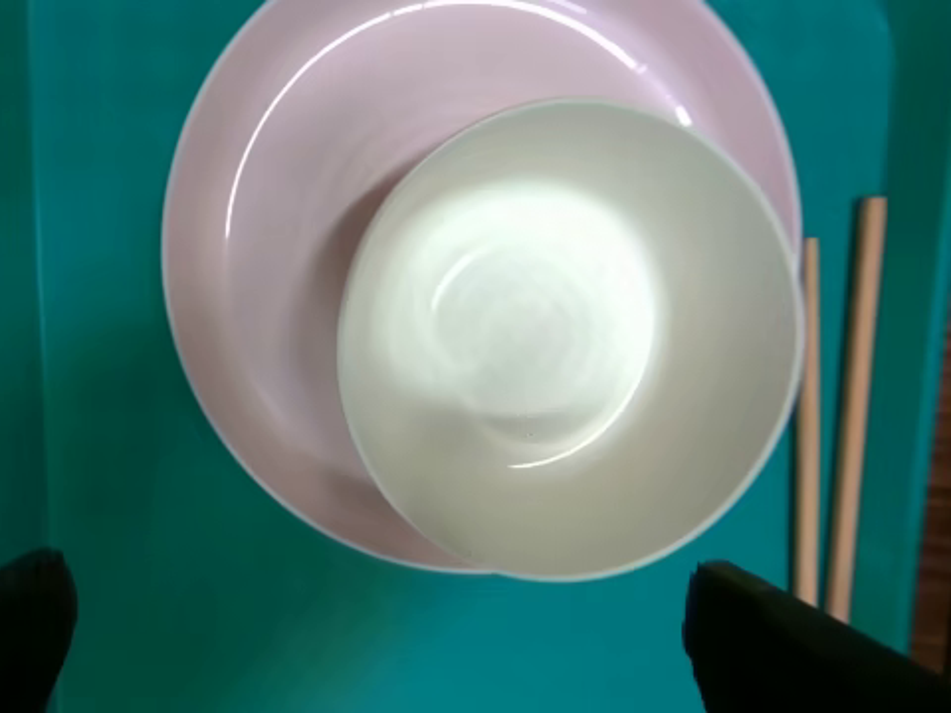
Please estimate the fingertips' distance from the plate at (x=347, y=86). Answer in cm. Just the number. 14.5
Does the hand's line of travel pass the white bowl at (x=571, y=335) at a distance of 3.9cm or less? Nope.
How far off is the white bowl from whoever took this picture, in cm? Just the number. 20.3
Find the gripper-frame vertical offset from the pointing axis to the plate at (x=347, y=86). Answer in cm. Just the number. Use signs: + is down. -6.1
